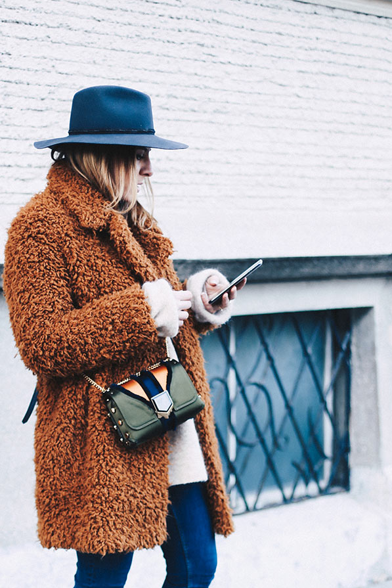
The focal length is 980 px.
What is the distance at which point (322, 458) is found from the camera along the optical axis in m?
5.00

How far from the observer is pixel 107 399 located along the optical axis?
98.0 inches

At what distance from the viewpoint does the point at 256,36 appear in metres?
4.42

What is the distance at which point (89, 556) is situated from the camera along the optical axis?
2563mm

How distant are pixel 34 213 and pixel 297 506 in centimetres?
257

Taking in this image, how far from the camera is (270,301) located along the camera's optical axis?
4483mm

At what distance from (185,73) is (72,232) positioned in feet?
5.88

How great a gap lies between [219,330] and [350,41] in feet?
5.05

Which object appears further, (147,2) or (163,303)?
(147,2)

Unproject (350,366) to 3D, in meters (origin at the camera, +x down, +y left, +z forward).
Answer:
(0.37, -0.78, 4.98)

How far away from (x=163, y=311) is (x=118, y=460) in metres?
0.40

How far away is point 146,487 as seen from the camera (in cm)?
252

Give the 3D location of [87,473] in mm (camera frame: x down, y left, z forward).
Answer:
(465, 281, 2516)

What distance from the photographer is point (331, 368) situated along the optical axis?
504cm

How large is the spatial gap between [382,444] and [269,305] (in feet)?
3.21

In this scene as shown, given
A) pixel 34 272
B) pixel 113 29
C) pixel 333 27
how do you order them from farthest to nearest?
1. pixel 333 27
2. pixel 113 29
3. pixel 34 272

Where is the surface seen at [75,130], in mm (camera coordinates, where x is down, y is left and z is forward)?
(-429, 318, 2608)

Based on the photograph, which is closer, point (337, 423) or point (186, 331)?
point (186, 331)

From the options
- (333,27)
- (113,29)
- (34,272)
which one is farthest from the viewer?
(333,27)

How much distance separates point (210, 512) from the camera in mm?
2757

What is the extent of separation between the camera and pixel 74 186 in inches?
103

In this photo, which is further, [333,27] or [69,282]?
[333,27]

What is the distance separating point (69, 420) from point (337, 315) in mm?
2684
